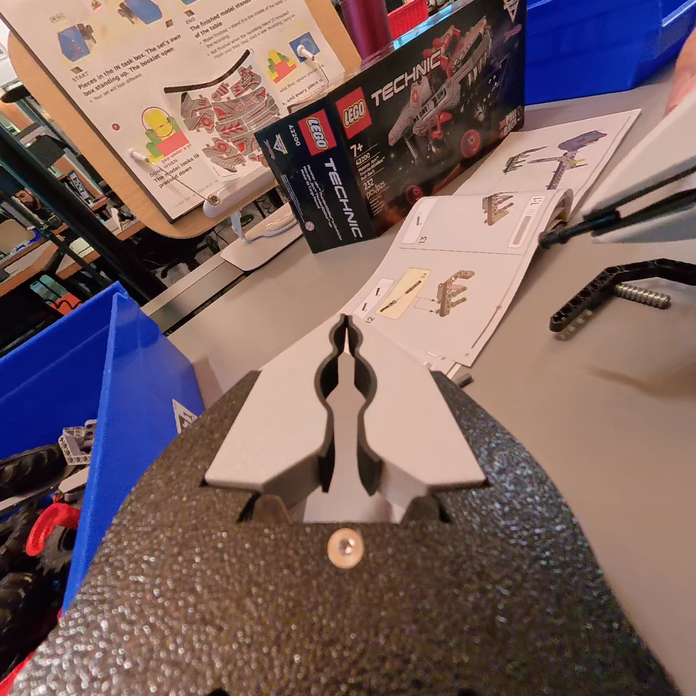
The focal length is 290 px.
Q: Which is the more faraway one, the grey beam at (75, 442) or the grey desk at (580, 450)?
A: the grey beam
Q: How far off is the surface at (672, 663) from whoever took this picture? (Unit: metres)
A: 0.092 metres
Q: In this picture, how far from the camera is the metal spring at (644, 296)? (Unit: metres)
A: 0.168 metres
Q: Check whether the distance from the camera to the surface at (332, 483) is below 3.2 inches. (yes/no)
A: no
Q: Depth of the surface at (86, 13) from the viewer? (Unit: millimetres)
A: 290 millimetres
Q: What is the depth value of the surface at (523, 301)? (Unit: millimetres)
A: 206 millimetres
